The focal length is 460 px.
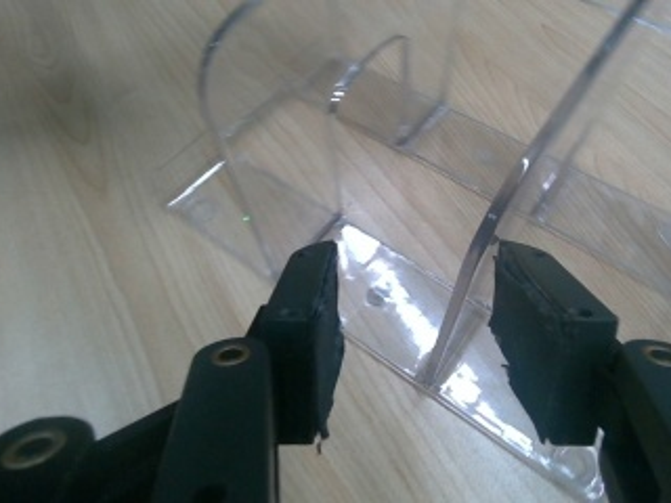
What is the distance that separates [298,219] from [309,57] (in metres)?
0.12

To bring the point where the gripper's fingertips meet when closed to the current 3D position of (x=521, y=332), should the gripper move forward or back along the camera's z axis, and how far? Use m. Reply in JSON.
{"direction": "back", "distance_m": 0.030}

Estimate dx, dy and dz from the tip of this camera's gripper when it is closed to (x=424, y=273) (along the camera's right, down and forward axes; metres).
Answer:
(0.023, 0.004, 0.100)

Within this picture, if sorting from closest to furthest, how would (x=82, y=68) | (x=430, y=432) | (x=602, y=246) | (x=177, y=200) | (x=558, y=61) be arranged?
(x=430, y=432) → (x=602, y=246) → (x=177, y=200) → (x=558, y=61) → (x=82, y=68)

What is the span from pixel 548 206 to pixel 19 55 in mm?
342

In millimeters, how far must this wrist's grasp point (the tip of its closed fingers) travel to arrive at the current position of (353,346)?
93

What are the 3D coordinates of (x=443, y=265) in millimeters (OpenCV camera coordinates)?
(51, 6, 212)

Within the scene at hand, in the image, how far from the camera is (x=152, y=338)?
8.18 inches

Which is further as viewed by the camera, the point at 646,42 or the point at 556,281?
the point at 646,42

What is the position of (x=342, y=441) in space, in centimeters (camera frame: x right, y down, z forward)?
(0.3, 7.4, 17.9)

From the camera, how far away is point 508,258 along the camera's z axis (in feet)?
0.29

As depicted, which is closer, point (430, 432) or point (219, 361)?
point (219, 361)

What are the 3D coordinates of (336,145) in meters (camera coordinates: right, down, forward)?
(0.001, -0.059, 0.254)

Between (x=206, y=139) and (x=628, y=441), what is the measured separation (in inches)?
9.86

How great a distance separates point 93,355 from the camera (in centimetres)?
20.7

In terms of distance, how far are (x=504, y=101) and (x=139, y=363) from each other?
0.773 ft

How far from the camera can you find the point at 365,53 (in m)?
0.29

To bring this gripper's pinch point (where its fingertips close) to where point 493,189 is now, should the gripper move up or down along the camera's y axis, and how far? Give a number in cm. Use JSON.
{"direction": "up", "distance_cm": 3.9}

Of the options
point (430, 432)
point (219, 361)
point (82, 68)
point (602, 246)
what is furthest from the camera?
point (82, 68)

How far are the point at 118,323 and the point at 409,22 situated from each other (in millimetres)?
255

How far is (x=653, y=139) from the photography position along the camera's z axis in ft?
0.78

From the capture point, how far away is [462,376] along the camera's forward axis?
0.611 ft

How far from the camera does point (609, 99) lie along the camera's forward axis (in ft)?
0.84

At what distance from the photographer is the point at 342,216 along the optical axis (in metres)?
0.23

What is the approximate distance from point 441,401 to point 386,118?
160mm

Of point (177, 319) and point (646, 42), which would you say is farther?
point (646, 42)

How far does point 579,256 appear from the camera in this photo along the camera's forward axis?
0.21 m
